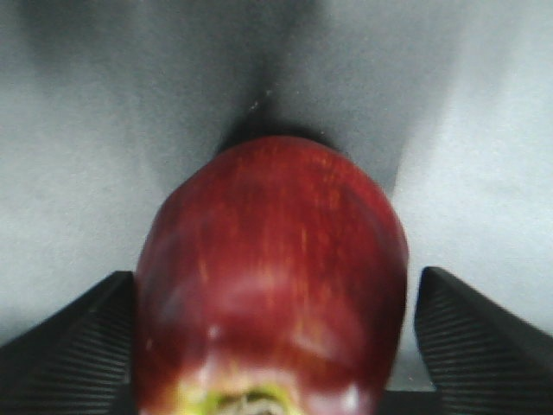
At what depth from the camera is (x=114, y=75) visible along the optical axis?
5.39 inches

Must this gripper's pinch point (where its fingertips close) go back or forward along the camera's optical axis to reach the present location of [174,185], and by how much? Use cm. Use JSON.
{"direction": "forward", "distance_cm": 3.5}

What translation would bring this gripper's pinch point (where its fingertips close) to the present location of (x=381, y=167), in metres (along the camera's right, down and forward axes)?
(0.037, -0.039, 0.028)

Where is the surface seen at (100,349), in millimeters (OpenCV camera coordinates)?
(-39, 35, 95)

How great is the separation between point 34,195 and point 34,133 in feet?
0.085

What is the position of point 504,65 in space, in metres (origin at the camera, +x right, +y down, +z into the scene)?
(0.069, -0.039, 0.131)

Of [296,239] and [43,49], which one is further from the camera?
[43,49]

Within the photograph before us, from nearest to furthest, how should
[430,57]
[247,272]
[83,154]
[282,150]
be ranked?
[247,272] → [282,150] → [430,57] → [83,154]

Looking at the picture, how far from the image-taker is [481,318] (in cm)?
8.9

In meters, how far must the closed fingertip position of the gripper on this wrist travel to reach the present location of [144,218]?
0.070

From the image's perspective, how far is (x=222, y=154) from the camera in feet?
0.380

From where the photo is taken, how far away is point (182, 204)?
0.102 meters

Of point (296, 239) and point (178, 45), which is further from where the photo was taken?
point (178, 45)

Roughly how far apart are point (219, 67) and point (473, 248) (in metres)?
0.115

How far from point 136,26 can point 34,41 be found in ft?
0.108

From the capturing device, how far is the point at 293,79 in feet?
0.443

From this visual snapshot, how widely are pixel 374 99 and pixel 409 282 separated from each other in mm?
79

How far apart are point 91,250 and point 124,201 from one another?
29mm

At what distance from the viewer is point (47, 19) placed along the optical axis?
129 mm

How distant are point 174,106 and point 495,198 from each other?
11.7cm

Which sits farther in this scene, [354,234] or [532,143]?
[532,143]

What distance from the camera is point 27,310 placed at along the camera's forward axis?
0.191 metres

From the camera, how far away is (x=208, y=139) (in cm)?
14.6

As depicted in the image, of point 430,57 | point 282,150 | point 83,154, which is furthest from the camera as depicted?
point 83,154

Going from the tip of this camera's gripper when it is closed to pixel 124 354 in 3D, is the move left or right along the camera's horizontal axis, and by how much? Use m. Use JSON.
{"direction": "left", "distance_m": 0.038}

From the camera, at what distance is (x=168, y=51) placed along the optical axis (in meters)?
0.133

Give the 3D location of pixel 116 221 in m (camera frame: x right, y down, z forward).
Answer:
(-0.062, 0.011, 0.165)
